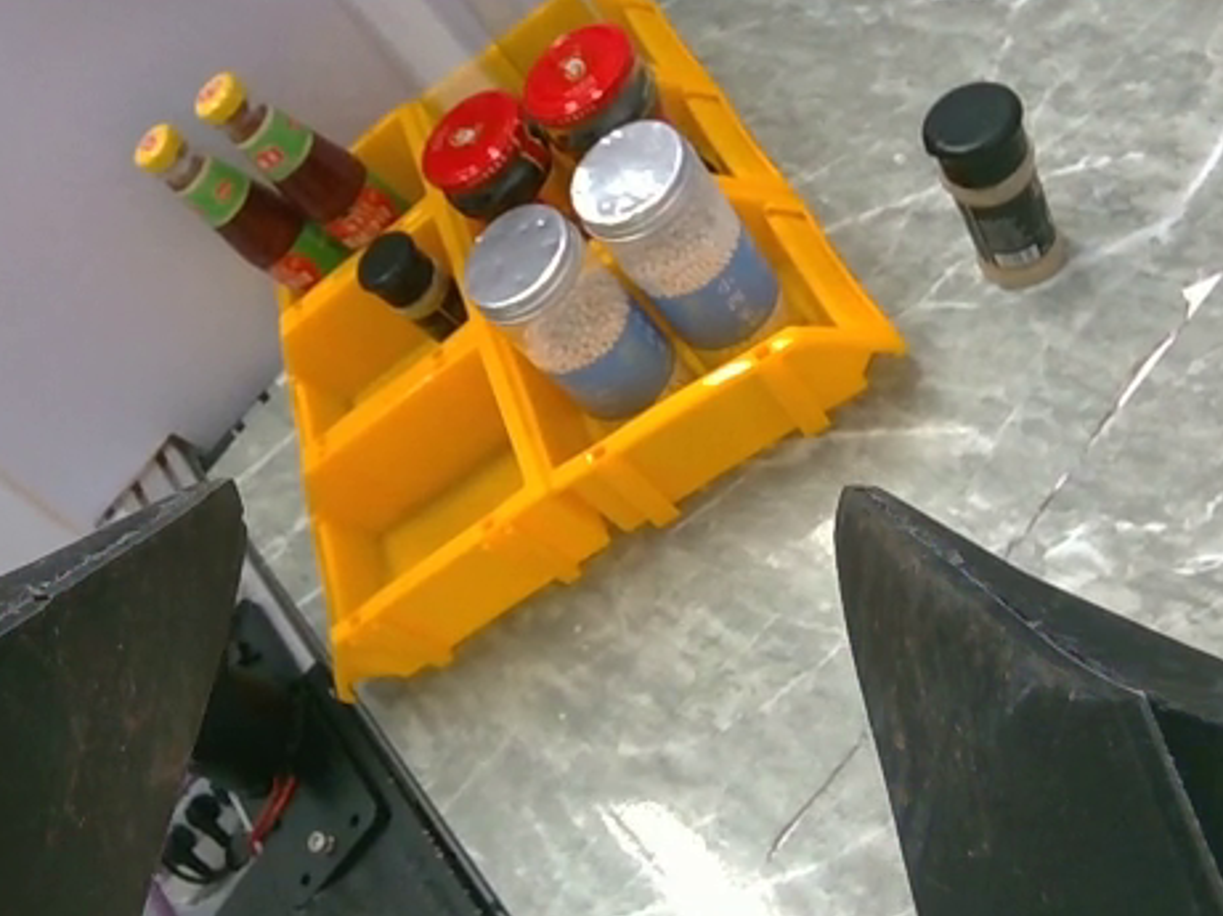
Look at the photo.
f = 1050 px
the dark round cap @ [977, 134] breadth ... 4.3 cm
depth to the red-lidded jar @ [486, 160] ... 55.1 cm
